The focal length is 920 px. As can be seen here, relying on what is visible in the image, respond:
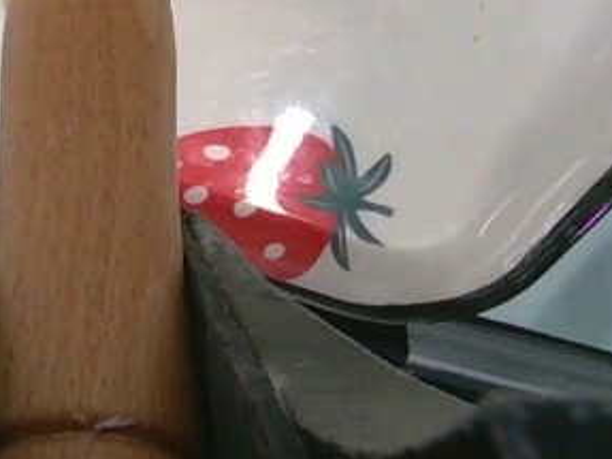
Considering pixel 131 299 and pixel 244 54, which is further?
pixel 244 54

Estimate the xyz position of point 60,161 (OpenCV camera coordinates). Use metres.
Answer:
(-0.032, -0.009, 0.119)

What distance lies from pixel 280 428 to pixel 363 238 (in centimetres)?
24.1

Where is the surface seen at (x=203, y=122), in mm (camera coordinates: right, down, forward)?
(-31, -32, 279)

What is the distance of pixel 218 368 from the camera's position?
0.331 ft

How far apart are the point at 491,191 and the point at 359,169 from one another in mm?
40

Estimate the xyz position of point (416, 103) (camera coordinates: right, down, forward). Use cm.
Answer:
(3.0, -3.6, 27.2)

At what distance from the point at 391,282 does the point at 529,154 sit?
0.067 meters

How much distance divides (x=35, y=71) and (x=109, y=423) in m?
0.055

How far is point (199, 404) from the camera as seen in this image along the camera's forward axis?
112mm

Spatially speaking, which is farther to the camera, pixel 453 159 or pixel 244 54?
pixel 453 159

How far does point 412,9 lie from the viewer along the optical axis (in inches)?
9.73

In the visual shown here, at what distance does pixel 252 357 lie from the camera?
9.2 centimetres

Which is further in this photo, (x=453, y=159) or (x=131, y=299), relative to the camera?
(x=453, y=159)

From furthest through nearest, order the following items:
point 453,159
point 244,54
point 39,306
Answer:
1. point 453,159
2. point 244,54
3. point 39,306

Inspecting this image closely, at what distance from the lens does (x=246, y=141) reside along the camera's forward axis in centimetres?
28.5

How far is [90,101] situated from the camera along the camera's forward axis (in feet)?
0.409

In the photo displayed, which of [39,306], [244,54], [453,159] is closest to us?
[39,306]

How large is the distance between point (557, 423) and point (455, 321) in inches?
12.56

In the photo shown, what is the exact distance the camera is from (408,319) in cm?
33.3

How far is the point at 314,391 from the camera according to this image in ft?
0.268

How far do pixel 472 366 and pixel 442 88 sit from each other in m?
0.136

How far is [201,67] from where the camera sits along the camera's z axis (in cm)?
26.3
